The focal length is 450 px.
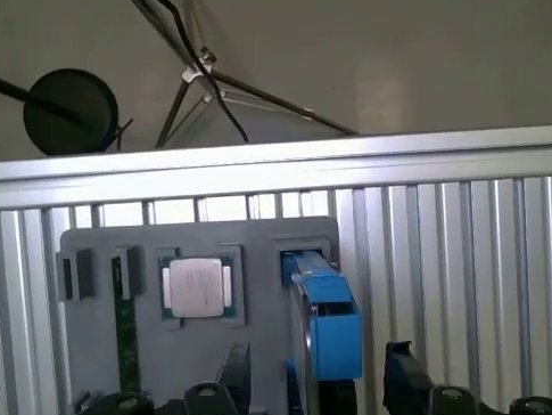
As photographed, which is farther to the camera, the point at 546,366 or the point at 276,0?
the point at 276,0

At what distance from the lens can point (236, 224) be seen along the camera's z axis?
332 millimetres

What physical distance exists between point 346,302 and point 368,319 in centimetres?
16.2

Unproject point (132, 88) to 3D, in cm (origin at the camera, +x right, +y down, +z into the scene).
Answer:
(-35.8, -29.7, 113.4)

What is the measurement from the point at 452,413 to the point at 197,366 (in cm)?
26.2

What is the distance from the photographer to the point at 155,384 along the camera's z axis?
1.086ft

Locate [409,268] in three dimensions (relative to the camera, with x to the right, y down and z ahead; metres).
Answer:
(0.100, 0.046, 0.336)

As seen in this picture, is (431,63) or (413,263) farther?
(431,63)

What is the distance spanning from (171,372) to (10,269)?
14.5 centimetres

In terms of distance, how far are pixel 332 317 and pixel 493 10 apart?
4.005 feet

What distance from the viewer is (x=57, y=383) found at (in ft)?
1.107

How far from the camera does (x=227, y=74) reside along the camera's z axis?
112.9 centimetres

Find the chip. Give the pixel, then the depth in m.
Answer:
[197, 286], 0.317 m

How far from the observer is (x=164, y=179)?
13.37 inches

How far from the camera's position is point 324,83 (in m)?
1.135

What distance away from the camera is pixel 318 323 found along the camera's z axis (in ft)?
0.588

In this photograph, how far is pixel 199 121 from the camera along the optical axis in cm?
111.0

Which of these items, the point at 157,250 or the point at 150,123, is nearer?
the point at 157,250

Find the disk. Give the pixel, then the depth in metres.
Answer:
(323, 315), 0.181 metres
